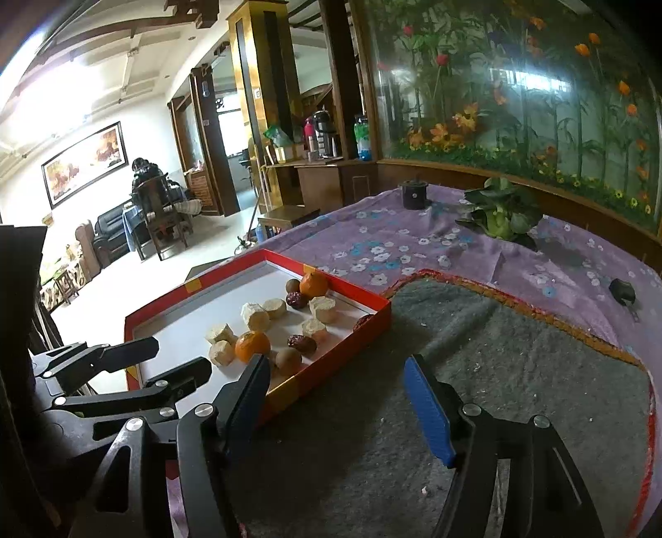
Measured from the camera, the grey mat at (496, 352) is 21 cm away.
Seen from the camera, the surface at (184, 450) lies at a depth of 5 cm.
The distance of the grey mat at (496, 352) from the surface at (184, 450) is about 26 cm.
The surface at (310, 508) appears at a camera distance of 13 cm.
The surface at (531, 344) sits 20 cm from the camera.
